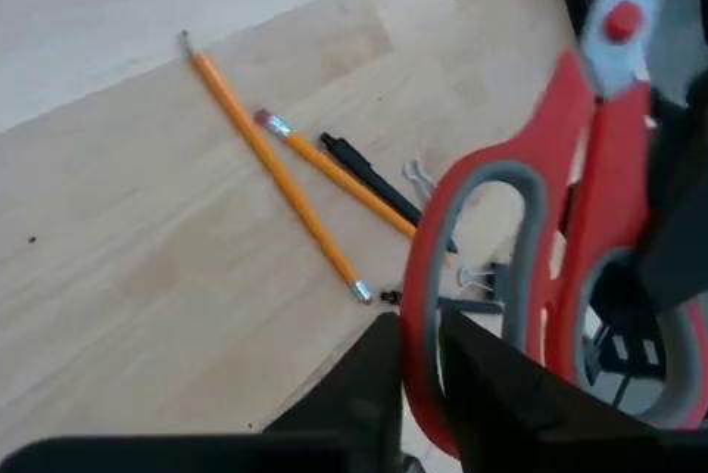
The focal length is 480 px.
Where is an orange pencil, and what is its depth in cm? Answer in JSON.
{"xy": [206, 68], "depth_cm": 25.0}
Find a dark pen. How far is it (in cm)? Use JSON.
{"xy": [349, 158], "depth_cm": 30.6}
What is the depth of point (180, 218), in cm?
24.0
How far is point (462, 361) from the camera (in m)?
0.08
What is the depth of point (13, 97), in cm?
19.7
